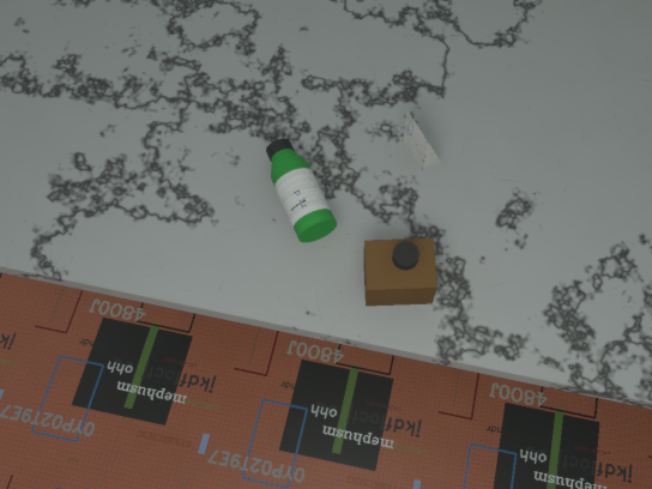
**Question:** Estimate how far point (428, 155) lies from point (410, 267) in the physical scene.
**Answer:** 15.0 centimetres

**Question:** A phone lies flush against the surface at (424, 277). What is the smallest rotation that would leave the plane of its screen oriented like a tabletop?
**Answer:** 0 degrees

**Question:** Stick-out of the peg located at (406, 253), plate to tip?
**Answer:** 1.3 centimetres

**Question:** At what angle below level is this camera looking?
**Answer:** 68 degrees

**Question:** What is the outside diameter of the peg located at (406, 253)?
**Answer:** 2.7 centimetres

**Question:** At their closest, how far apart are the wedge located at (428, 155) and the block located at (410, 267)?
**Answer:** 10.8 centimetres

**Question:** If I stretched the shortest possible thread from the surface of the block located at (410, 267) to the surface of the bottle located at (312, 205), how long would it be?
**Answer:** 4.4 centimetres

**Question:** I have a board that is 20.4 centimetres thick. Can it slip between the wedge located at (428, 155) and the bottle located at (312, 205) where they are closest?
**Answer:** nope

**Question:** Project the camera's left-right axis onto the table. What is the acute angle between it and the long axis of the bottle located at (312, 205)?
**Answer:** 67 degrees

